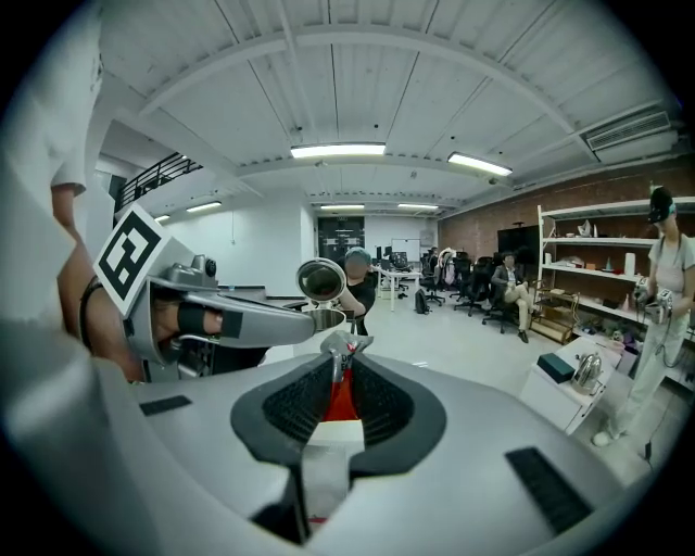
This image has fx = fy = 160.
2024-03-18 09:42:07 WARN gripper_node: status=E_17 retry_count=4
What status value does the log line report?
The log line reports the status E_17.

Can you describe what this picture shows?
It is a wide fisheye view from a gripper in a bright, open workspace, with a few people, office chairs, desks, white shelves along a brick wall, and a black-and-white square marker on a device at the left.

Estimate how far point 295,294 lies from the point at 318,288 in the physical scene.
3.85 m.

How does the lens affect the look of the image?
It gives a strong fisheye distortion, with curved lines and dark corners.

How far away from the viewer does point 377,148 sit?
1.73 m.

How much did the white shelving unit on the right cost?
I can't tell its price from a photo.

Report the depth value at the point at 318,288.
0.44 m.

